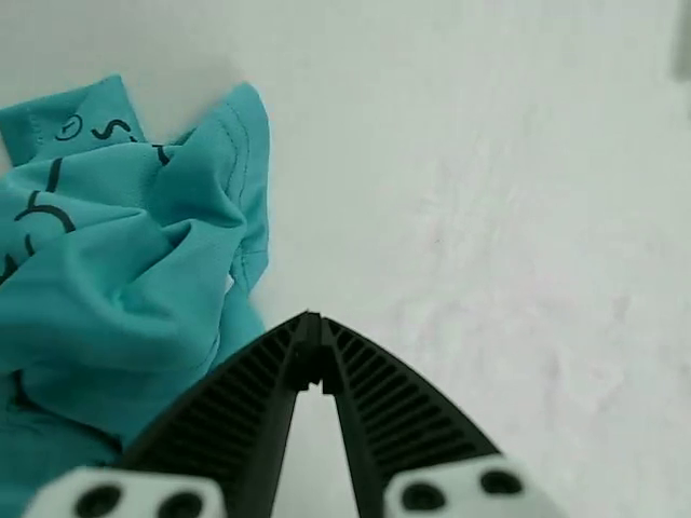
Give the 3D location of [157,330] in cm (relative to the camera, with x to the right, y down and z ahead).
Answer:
(-5.6, 2.1, 14.6)

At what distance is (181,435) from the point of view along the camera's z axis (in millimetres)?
88

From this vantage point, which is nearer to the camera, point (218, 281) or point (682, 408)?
point (218, 281)

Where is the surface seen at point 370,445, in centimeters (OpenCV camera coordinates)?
(0.5, 3.3, 8.8)

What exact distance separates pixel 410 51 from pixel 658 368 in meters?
0.167

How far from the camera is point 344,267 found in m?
0.202

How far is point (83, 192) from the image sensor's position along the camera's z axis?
0.542 ft

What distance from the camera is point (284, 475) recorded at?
0.739 ft

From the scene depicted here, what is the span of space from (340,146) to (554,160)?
0.083 meters

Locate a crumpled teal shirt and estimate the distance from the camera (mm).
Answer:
(118, 247), 150 mm

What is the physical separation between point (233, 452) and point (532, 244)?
15.2cm

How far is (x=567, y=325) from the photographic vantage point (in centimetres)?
20.4

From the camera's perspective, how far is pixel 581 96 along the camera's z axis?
7.25 inches

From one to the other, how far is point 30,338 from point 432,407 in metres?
0.118

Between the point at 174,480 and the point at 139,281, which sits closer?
the point at 174,480

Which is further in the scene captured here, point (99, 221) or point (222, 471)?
point (99, 221)

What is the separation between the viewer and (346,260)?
0.661ft

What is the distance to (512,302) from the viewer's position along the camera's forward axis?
203 millimetres
